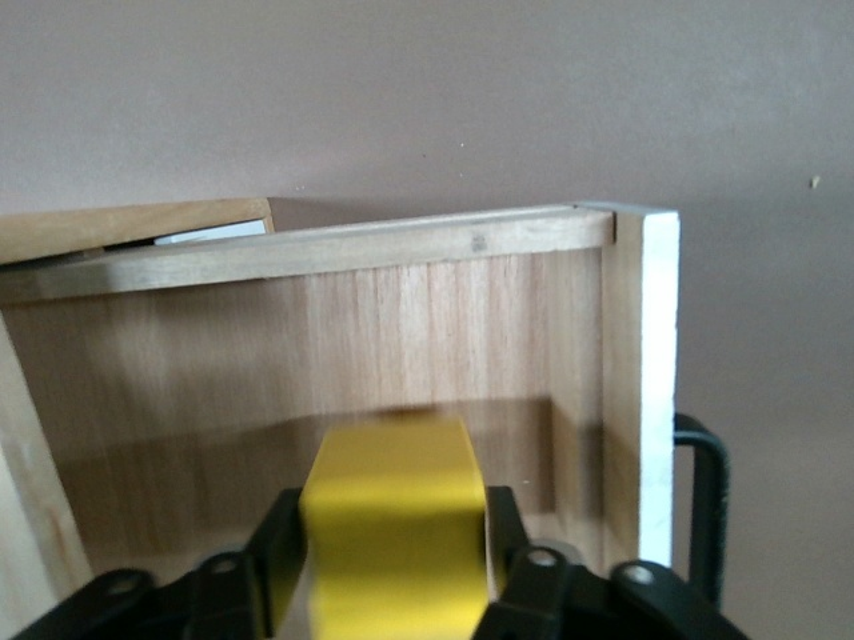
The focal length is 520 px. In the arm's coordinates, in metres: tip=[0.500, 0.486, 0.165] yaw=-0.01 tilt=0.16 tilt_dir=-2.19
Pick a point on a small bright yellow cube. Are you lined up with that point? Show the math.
Small bright yellow cube: pixel (391, 523)
Where the gripper would land: (396, 509)
Offset right in the picture ≈ 0.003 m
Offset up in the picture ≈ 0.014 m (measured parallel to the ground, though from here the point appears below the landing spot)
Picture right, in the arm's axes = (cos(yaw), sin(yaw)) = (cos(-0.01), sin(-0.01)) = (1.000, -0.010)
Picture up, in the arm's axes = (-sin(yaw), cos(yaw)) = (0.010, 1.000)
Move = offset right · picture right + offset up · picture up = 0.003 · (1.000, -0.010) + 0.014 · (0.010, 1.000) = (0.003, 0.014) m
Goal = tip + move = (0.500, 0.486) + (0.003, 0.014) = (0.503, 0.500) m
Distance to move = √(0.003² + 0.014²) = 0.014 m
Lined up (within 0.02 m)? 0.014 < 0.02, so yes
